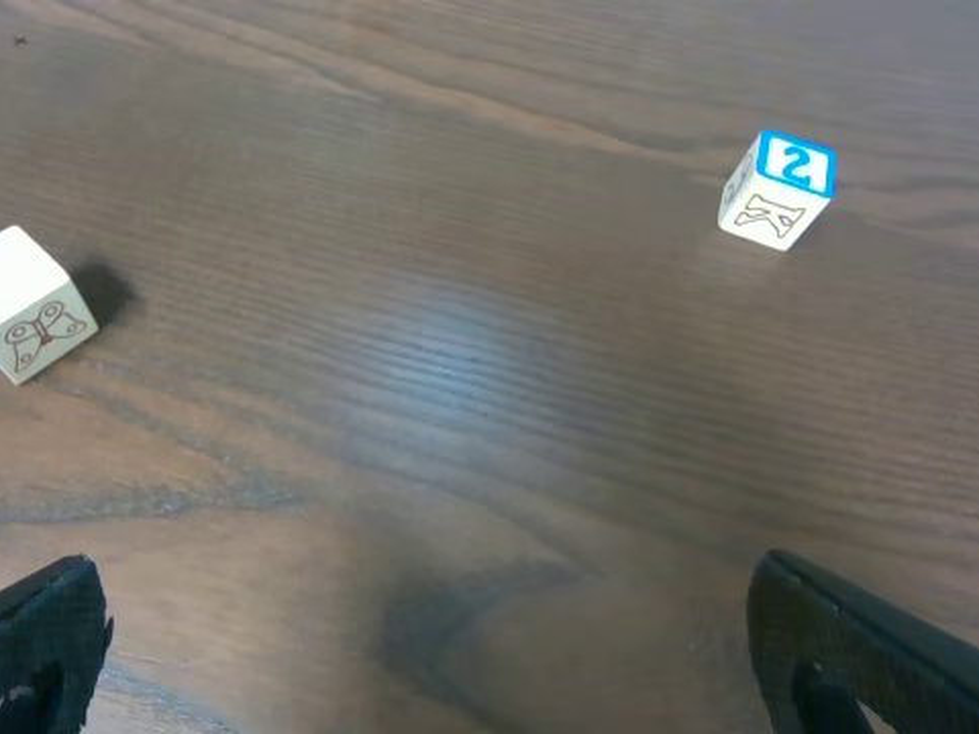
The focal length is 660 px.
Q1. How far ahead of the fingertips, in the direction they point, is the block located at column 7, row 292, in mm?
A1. About 109 mm along the axis.

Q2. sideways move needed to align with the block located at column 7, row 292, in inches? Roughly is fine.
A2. It comes to 5 in to the left.

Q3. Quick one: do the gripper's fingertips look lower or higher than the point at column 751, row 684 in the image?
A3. In the image, the gripper's fingertips appear higher than the point at column 751, row 684.

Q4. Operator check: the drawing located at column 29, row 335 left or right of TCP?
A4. Left.

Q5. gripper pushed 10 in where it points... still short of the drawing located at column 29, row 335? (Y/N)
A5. N.

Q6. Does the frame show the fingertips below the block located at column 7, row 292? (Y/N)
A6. Y.

